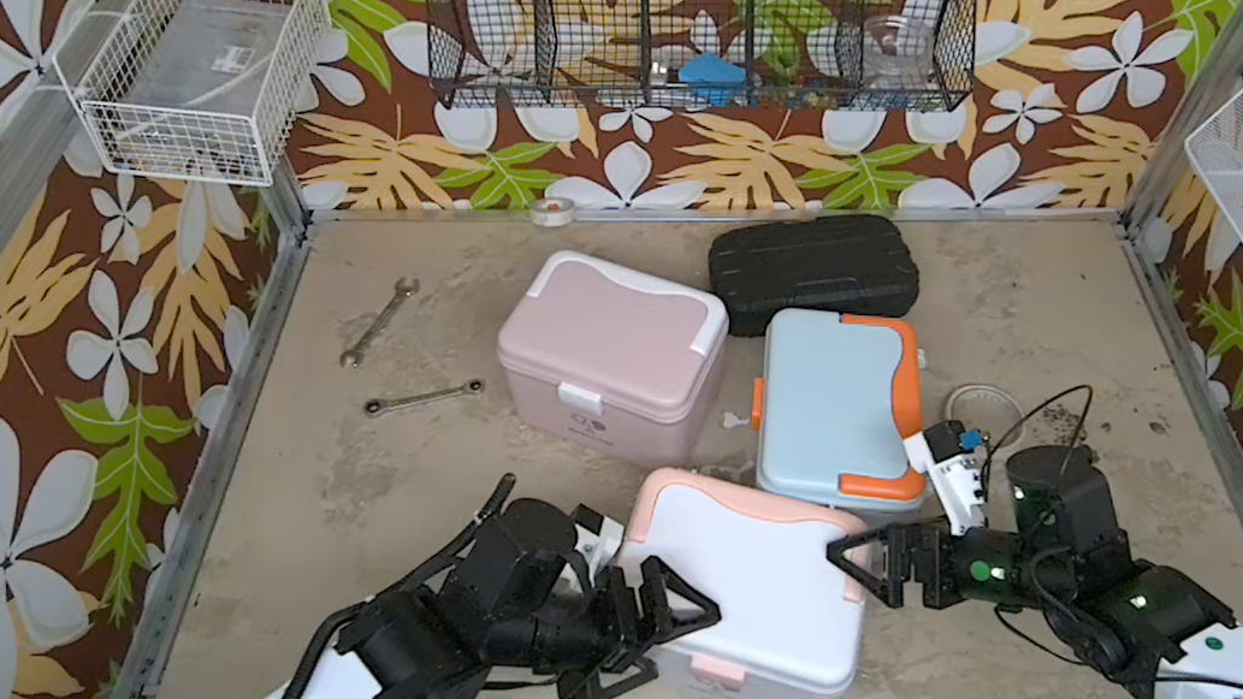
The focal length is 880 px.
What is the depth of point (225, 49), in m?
0.884
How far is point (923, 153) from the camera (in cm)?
119.9
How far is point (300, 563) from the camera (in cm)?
91.5
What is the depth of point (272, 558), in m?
0.921
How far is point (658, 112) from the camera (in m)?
1.154
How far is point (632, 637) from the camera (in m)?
0.656
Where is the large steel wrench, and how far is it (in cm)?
(349, 357), 108.5 cm
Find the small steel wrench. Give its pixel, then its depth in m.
(373, 409), 1.032 m
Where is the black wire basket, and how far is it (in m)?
(877, 10), 0.989 m
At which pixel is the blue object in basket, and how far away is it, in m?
(715, 80), 0.960 m
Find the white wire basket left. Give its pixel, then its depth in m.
(197, 64), 0.872 m
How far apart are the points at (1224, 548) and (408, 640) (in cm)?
83.9
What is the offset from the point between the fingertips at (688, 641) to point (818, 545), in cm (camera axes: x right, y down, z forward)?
11.4, -7.3, 2.7
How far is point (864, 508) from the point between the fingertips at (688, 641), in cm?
20.1
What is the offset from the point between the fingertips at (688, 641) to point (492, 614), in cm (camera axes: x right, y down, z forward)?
-13.6, -7.4, -14.4
